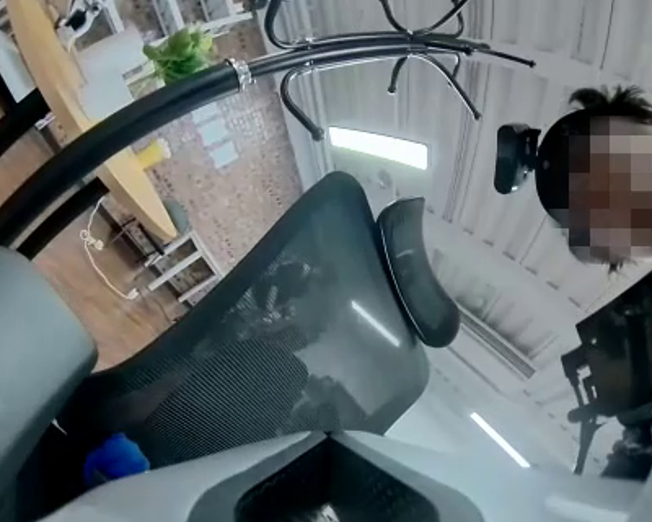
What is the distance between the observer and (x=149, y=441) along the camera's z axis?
18.6 cm

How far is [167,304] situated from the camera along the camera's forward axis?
240.9 centimetres

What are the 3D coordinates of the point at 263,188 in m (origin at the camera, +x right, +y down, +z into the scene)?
(-0.817, -0.970, 3.196)

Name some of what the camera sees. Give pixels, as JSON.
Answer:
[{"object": "cloth", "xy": [118, 459]}]

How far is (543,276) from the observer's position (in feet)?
5.95

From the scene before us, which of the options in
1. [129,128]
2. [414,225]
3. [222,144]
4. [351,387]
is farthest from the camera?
[222,144]

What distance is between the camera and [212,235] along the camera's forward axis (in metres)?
2.98

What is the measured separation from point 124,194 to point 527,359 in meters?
3.30

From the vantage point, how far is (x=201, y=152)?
251.5 cm

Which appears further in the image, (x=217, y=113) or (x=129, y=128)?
(x=217, y=113)

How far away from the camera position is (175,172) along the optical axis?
241.9 cm

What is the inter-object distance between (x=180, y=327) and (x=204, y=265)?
10.068 ft

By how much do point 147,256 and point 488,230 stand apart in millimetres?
3541

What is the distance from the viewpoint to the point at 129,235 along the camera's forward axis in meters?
2.25

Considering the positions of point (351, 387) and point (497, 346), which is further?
point (497, 346)

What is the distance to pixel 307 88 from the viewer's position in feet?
8.63

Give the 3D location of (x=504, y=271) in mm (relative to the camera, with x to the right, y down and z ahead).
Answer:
(1704, 48, 2068)

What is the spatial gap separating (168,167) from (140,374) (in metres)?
2.86
